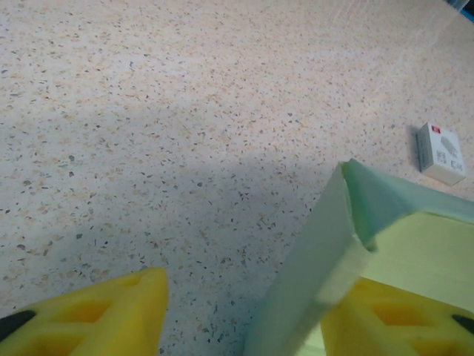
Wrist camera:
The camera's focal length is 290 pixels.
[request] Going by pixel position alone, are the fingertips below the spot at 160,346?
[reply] no
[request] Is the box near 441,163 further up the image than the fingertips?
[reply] yes
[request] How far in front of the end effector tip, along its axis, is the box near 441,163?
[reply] about 15.2 centimetres
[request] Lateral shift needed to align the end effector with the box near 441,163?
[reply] right by 16.6 centimetres
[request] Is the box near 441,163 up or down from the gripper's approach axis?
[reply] down
